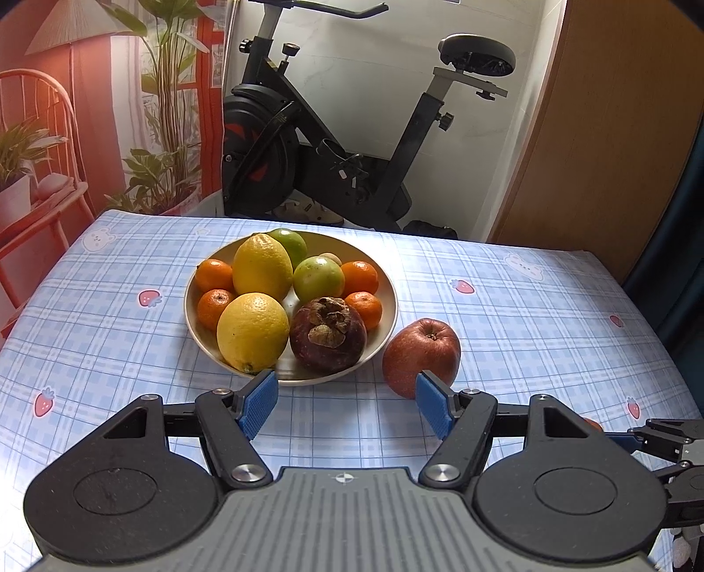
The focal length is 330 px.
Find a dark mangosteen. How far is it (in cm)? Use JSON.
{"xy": [328, 335], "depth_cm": 22.1}
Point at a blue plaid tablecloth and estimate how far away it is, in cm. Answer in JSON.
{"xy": [528, 317], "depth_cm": 34.5}
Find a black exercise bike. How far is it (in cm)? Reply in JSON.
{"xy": [335, 145], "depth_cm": 80.7}
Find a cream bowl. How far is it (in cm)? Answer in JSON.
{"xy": [336, 245], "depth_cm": 35.6}
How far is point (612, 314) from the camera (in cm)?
37.2
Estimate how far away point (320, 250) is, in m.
0.360
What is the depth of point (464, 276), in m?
0.387
